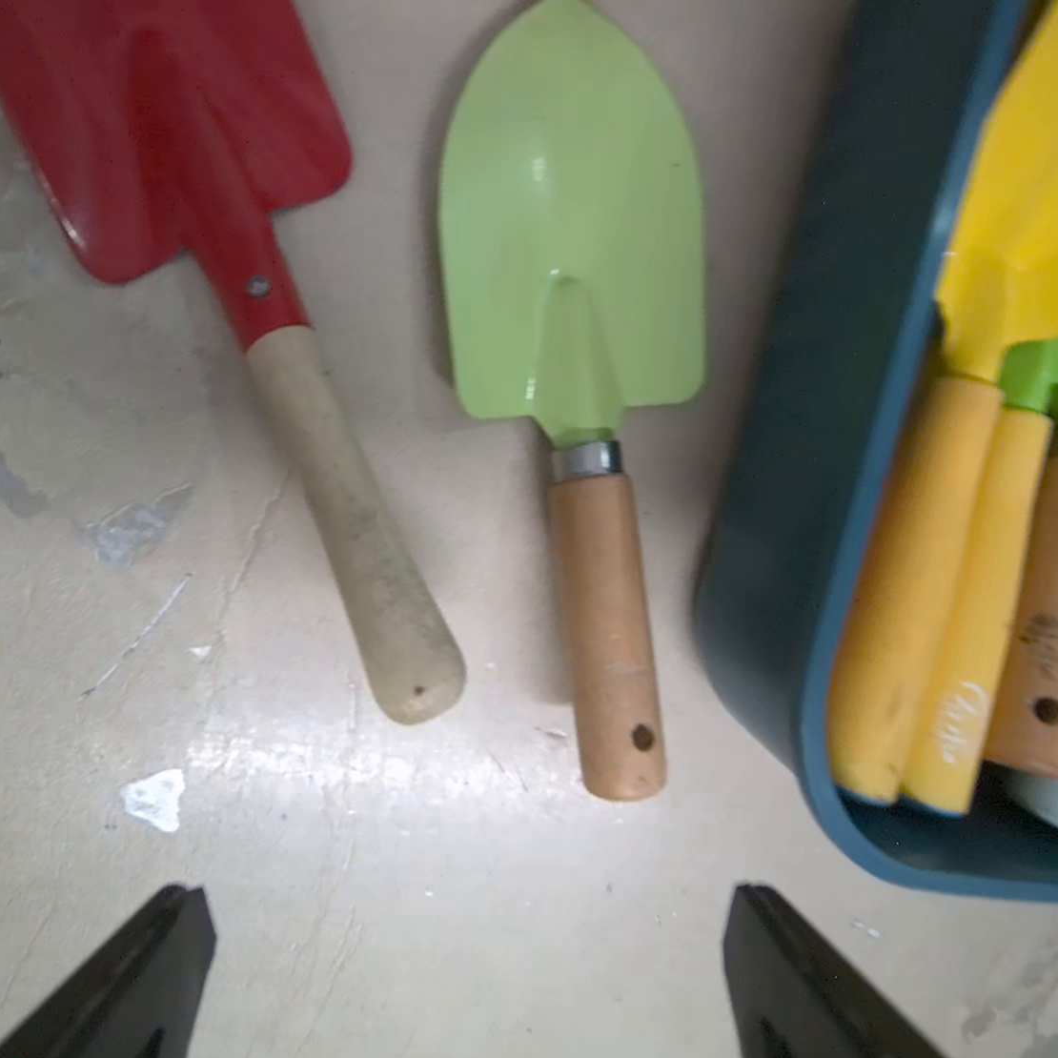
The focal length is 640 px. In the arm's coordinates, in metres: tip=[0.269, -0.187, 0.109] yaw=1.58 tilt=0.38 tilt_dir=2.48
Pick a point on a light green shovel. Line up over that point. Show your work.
Light green shovel: at (568, 188)
Spot straight below the gripper: (394, 687)
Error right in the picture ≈ 0.047 m
Error up in the picture ≈ 0.125 m
Picture right, in the arm's axes = (cos(yaw), sin(yaw)) = (cos(1.58), sin(1.58)) = (-0.009, 1.000)
Picture up, in the arm's axes = (-sin(yaw), cos(yaw)) = (-1.000, -0.009)
Move = error right × picture right + error up × picture up = 0.047 × (-0.009, 1.000) + 0.125 × (-1.000, -0.009) = (-0.125, 0.046) m
New position = tip + move = (0.269, -0.187) + (-0.125, 0.046) = (0.144, -0.141) m
Distance to move = √((-0.125)² + 0.046²) = 0.133 m
Lined up before moving (within 0.02 m)? 0.133 ≥ 0.02, so no
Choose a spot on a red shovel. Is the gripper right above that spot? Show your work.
Red shovel: at (168, 105)
Spot straight below the gripper: (394, 687)
Error right in the picture ≈ -0.047 m
Error up in the picture ≈ 0.132 m
Picture right, in the arm's axes = (cos(yaw), sin(yaw)) = (cos(1.58), sin(1.58)) = (-0.009, 1.000)
Picture up, in the arm's axes = (-sin(yaw), cos(yaw)) = (-1.000, -0.009)
Move = error right × picture right + error up × picture up = -0.047 × (-0.009, 1.000) + 0.132 × (-1.000, -0.009) = (-0.132, -0.048) m
New position = tip + move = (0.269, -0.187) + (-0.132, -0.048) = (0.137, -0.235) m
Distance to move = √((-0.132)² + (-0.048)²) = 0.140 m
Lined up (within 0.02 m)? 0.140 ≥ 0.02, so no
